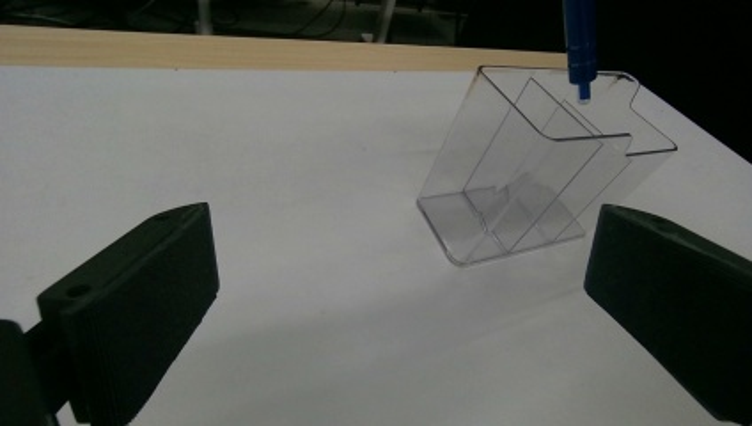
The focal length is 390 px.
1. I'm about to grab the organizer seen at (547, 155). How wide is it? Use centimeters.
The organizer seen at (547, 155): about 16.2 cm.
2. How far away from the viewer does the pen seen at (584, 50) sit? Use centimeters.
16.8 cm or so.
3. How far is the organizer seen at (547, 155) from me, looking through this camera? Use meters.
Somewhere near 0.173 m.
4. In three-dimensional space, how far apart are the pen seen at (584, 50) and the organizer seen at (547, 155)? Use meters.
roughly 0.048 m
